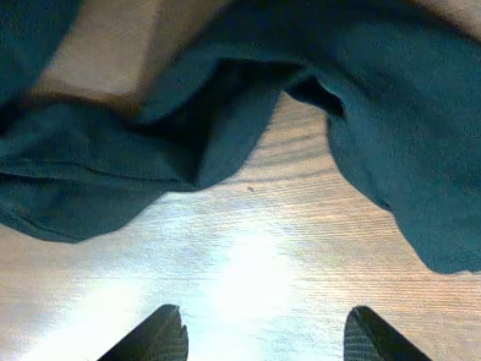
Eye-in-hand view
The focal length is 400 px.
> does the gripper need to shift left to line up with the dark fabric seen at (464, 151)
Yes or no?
No.
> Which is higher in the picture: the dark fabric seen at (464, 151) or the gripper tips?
The dark fabric seen at (464, 151) is higher in the picture.
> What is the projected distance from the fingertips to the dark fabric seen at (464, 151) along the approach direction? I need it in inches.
The dark fabric seen at (464, 151): 3.3 inches.
